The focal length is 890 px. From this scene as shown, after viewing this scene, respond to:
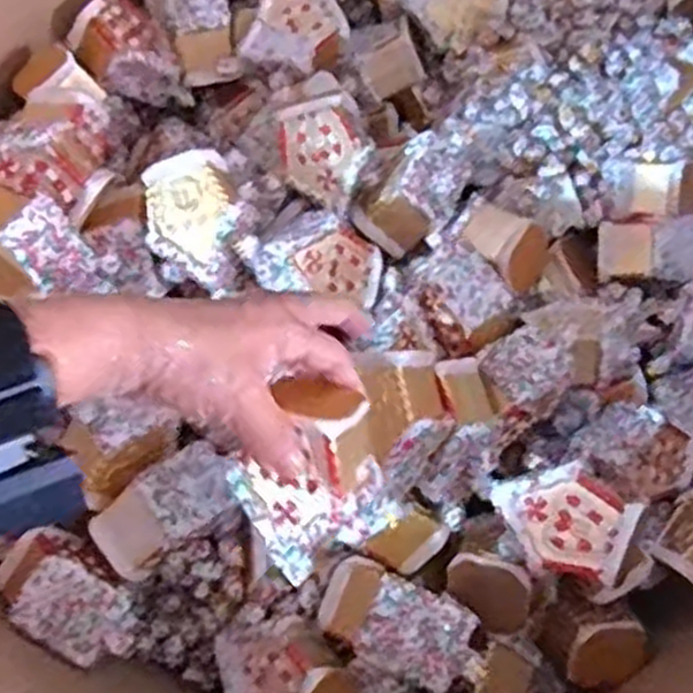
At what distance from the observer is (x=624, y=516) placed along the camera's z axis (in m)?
0.496

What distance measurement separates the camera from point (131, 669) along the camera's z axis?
59.2 centimetres

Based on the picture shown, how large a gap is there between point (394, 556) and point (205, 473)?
0.128 m

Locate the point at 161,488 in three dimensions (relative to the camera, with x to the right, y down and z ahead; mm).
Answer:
(-110, 85, 533)

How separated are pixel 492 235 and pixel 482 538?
0.701 ft

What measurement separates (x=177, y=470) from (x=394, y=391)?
14.3 cm

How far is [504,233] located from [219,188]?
8.25 inches

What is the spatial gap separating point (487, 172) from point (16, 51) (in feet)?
1.196

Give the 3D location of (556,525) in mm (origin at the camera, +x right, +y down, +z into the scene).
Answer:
(121, 103, 510)

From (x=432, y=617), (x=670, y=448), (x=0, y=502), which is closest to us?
(x=0, y=502)

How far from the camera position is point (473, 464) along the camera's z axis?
54.4 centimetres

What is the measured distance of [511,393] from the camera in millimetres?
560

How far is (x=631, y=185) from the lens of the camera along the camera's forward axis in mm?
675

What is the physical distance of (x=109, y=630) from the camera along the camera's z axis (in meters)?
0.520

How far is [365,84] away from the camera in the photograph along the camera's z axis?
2.307 ft

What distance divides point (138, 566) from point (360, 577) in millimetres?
136

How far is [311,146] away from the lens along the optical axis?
613mm

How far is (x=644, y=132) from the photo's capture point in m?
0.684

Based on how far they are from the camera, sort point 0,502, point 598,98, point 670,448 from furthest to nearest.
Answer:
point 598,98 > point 670,448 > point 0,502

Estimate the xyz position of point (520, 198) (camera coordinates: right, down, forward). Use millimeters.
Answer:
(136, -115, 686)

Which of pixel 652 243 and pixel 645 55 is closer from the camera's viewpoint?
pixel 652 243

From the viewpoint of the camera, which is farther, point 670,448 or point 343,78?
point 343,78

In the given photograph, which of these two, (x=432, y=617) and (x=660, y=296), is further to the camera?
(x=660, y=296)
